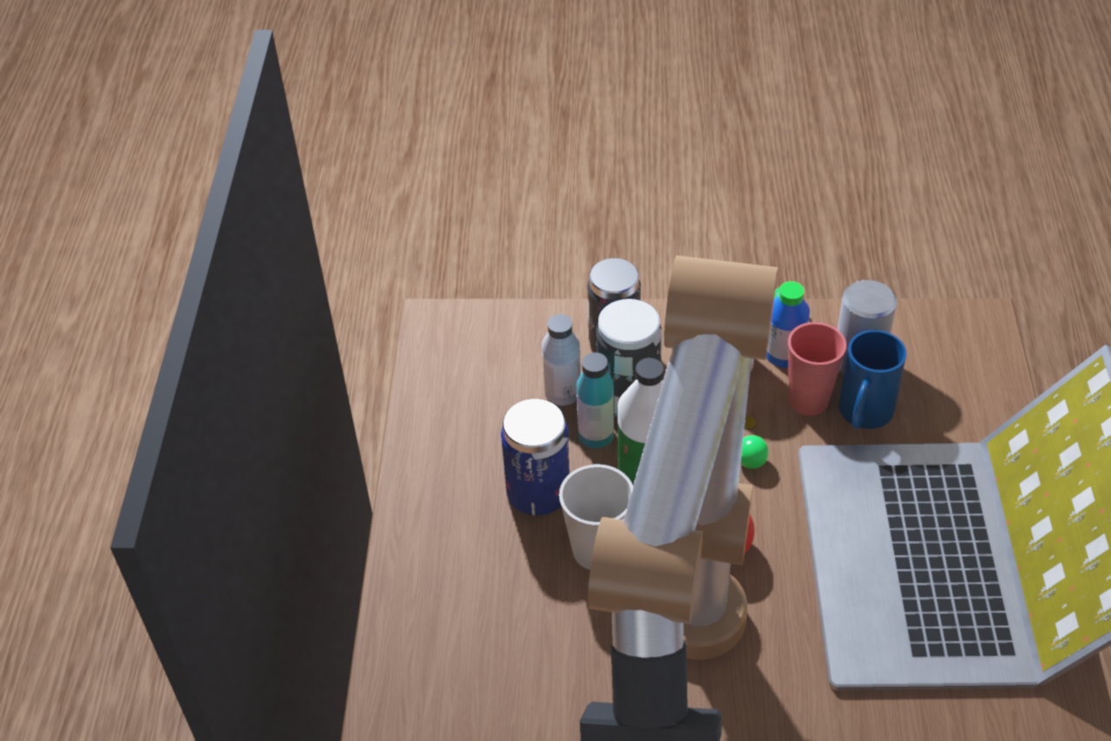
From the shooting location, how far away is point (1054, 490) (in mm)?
1662

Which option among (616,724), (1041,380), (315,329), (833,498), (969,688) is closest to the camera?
(616,724)

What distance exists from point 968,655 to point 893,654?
0.08 metres

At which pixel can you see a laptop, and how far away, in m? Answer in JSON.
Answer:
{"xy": [968, 548], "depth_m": 1.699}

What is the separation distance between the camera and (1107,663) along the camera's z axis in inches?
93.40

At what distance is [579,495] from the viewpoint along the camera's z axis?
169.7 cm

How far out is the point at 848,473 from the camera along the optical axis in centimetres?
177.8

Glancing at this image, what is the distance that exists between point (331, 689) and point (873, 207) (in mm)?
1629

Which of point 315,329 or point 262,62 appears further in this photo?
point 315,329

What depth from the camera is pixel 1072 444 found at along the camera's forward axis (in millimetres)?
1663

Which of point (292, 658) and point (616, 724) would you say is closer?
point (616, 724)

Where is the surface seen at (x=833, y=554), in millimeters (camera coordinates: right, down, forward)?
(319, 212, 1700)

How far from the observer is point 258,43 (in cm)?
169.1

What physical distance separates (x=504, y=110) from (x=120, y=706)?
1609 millimetres

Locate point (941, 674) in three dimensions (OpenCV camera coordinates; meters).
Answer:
(0.414, 0.327, 1.593)

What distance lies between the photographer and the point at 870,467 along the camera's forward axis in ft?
5.85

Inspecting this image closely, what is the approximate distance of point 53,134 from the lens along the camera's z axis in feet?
11.02

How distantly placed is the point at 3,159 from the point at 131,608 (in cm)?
129.5

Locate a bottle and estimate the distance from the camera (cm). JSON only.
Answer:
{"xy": [785, 321], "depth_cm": 185.0}
